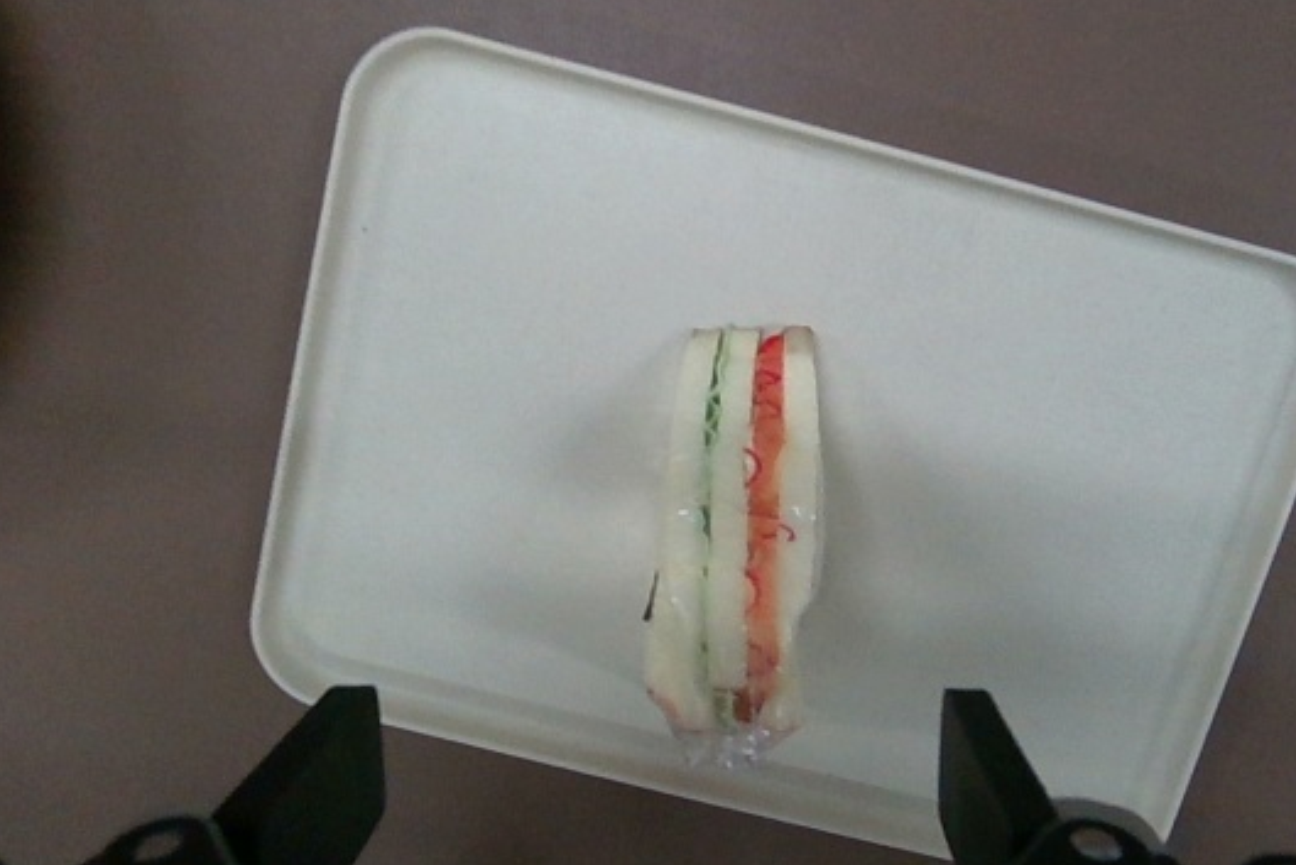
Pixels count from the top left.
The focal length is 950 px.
With the cream tray seen at <1052, 434> in the right hand and the pale white sandwich in the left, each pinched across its width, which hand has the larger gap between its fingers, right arm or left arm?
1. left arm 2. right arm
2. right arm
When grasped by the same hand, would the cream tray seen at <1052, 434> stick out further from the fingers than the pale white sandwich?
1. yes 2. no
1. yes
